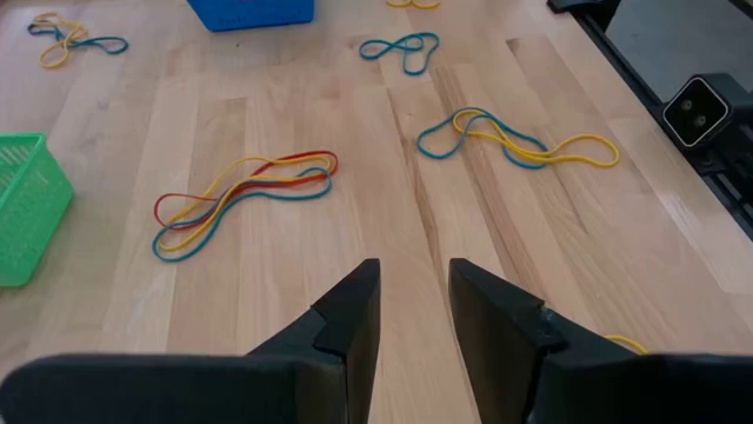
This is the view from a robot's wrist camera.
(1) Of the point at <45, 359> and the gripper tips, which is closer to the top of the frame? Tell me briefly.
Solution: The gripper tips are nearer the top of the frame than the point at <45, 359>.
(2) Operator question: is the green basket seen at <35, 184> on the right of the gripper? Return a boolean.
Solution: False
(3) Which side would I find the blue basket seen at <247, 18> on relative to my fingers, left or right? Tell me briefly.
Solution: Hmm, left.
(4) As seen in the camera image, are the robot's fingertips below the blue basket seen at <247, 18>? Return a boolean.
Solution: True.
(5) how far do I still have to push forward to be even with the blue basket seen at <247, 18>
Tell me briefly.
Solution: 389 mm from the fingertips.
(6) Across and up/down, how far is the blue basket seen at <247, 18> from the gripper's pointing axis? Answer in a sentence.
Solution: Go 163 mm left and 121 mm up.
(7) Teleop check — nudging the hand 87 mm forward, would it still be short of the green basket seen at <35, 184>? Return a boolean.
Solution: True
